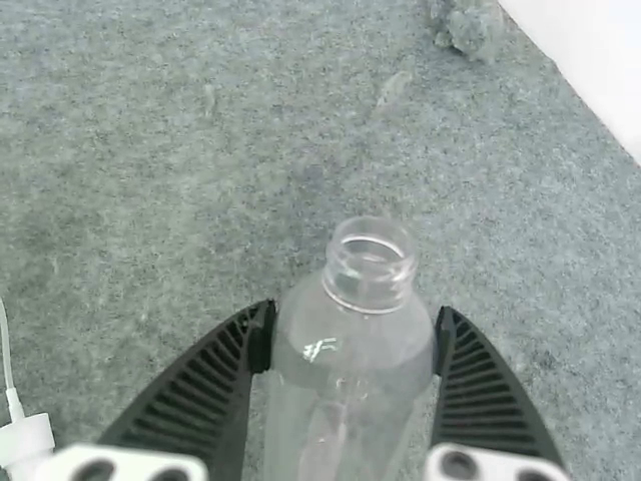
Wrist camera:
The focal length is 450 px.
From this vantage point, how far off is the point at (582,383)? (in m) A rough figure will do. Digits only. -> 0.30
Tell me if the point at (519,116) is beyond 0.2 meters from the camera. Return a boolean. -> true
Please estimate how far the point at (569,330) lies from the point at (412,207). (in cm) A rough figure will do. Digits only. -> 14
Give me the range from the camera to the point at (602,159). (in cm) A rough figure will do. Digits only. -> 39
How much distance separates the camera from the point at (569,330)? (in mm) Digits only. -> 317
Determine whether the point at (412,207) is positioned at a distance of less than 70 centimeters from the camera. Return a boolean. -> true
